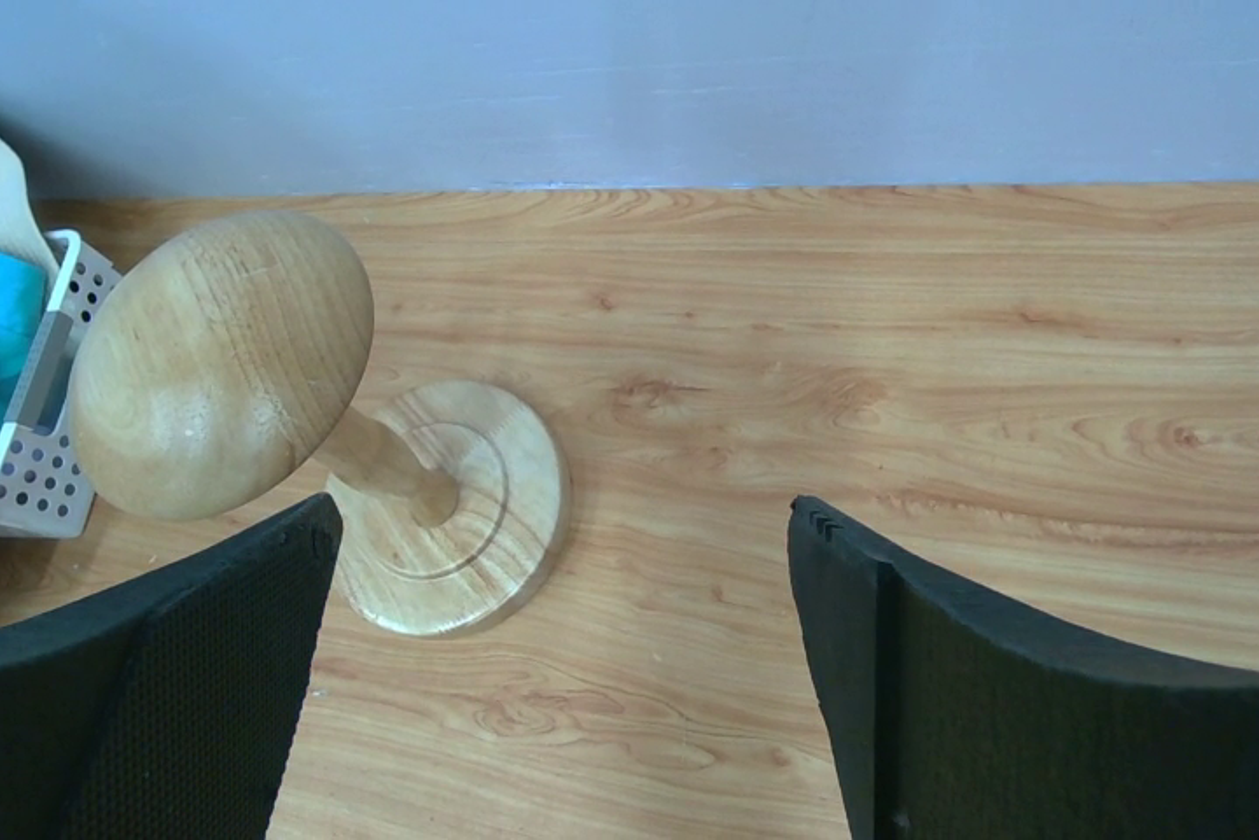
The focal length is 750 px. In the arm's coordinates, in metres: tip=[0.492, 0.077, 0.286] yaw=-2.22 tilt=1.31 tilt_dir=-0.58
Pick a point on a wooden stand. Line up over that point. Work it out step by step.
Wooden stand: pixel (222, 357)
Going straight down, the gripper lands at: (714, 666)
Gap right in the picture ≈ -0.127 m
Gap up in the picture ≈ 0.074 m
Picture right, in the arm's axes = (cos(yaw), sin(yaw)) = (cos(-2.22), sin(-2.22)) = (-0.605, -0.797)
Picture up, in the arm's axes = (-sin(yaw), cos(yaw)) = (0.797, -0.605)
Move = gap right · picture right + gap up · picture up = -0.127 · (-0.605, -0.797) + 0.074 · (0.797, -0.605) = (0.136, 0.056) m
Target = tip + move = (0.492, 0.077) + (0.136, 0.056) = (0.628, 0.133) m
Distance to move = √(0.136² + 0.056²) = 0.147 m
Already lined up (within 0.02 m)? 0.147 ≥ 0.02, so no
